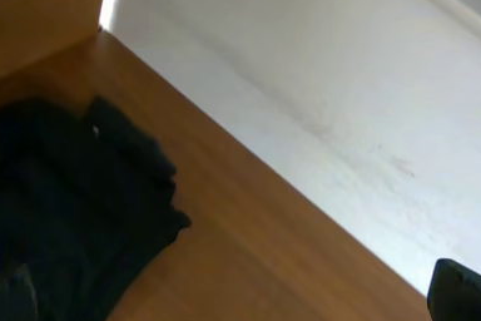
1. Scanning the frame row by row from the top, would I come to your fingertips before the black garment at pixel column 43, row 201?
No.
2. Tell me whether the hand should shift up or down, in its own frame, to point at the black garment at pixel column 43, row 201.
It's down in the gripper's frame.
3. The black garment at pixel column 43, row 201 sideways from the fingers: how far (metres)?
Close to 0.209 meters to the left.
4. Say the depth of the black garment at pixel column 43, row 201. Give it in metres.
Depth: 0.442 meters.
